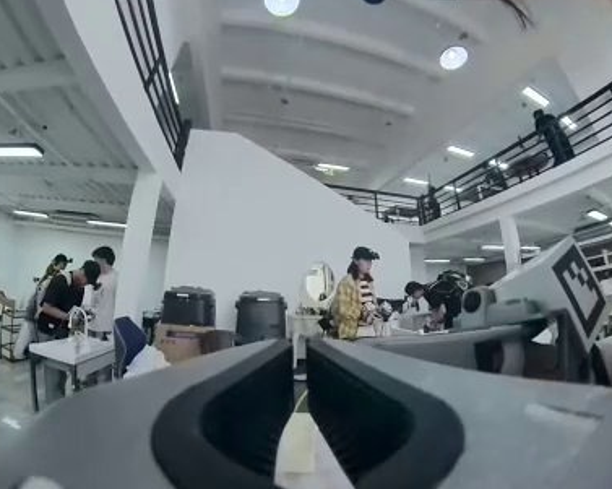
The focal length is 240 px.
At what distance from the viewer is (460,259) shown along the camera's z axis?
742.9 centimetres

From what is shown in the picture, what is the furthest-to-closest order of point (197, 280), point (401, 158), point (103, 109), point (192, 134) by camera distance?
1. point (401, 158)
2. point (192, 134)
3. point (197, 280)
4. point (103, 109)

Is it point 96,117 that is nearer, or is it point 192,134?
point 96,117

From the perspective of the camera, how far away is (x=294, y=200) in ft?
12.817

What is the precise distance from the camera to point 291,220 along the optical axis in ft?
12.510

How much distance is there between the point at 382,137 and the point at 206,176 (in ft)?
19.632

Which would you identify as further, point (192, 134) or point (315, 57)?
point (315, 57)

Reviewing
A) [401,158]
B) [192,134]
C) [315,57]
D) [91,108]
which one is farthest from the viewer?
[401,158]

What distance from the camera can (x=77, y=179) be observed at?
2.693 meters

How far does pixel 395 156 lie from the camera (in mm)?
7599

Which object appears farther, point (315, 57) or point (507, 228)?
point (315, 57)

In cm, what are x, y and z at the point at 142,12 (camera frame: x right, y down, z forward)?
(-155.8, -217.1, 142.2)

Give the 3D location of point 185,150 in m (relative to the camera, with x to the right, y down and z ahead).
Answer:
(-1.992, -1.535, 3.578)

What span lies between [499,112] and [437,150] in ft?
6.533

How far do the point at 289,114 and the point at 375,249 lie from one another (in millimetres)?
4641

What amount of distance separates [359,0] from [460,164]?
6.561m

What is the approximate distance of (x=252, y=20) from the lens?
362.0 centimetres

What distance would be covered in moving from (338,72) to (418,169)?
4699 mm

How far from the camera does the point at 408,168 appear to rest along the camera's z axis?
733.2 cm

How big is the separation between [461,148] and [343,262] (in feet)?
20.192

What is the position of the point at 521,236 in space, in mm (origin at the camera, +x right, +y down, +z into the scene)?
(6003, -82, 5582)

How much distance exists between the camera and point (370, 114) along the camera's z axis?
6277 mm

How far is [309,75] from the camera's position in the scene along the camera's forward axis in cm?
508.8
